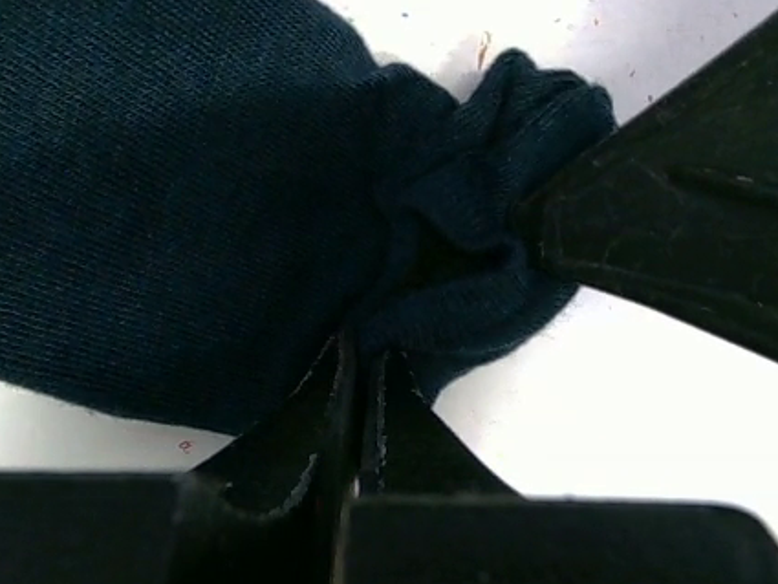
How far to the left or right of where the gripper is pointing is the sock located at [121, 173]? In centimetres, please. left: 4 cm
